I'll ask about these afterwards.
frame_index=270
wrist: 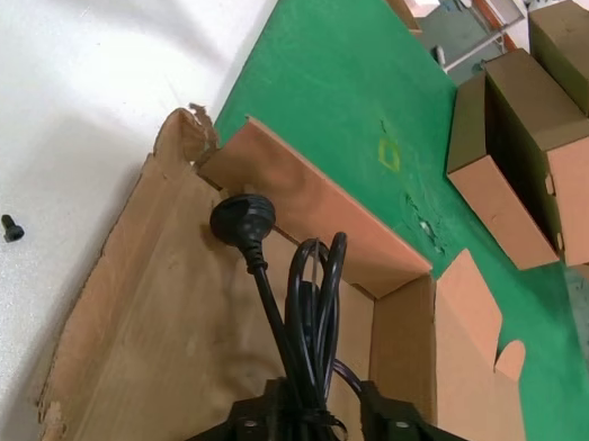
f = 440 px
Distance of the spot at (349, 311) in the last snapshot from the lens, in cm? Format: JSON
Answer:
{"estimate_cm": 32.4}
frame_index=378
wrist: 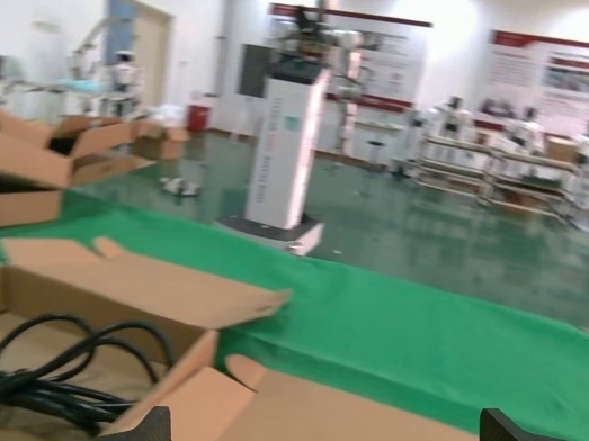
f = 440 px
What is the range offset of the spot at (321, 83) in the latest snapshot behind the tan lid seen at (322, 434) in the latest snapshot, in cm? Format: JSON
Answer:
{"estimate_cm": 216.3}
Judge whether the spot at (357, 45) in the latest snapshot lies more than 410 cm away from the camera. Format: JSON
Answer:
{"estimate": false}
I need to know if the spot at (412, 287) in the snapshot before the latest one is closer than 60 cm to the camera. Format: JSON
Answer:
{"estimate": true}
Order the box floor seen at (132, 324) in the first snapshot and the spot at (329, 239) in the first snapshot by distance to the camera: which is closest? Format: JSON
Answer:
{"estimate": "box floor seen at (132, 324) in the first snapshot"}
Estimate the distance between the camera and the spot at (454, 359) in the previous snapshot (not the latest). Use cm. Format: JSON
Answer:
{"estimate_cm": 32.1}
